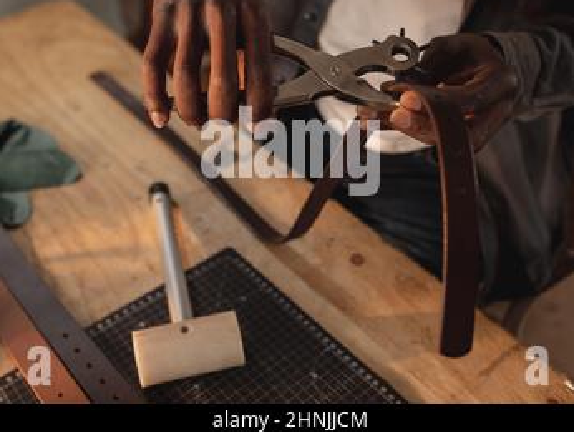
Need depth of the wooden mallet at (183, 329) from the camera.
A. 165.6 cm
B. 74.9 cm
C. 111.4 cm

C

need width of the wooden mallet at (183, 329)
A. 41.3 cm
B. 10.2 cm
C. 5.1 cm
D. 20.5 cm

B

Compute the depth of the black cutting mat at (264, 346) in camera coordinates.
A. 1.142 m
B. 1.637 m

A

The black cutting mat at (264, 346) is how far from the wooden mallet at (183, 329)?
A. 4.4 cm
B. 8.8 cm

B

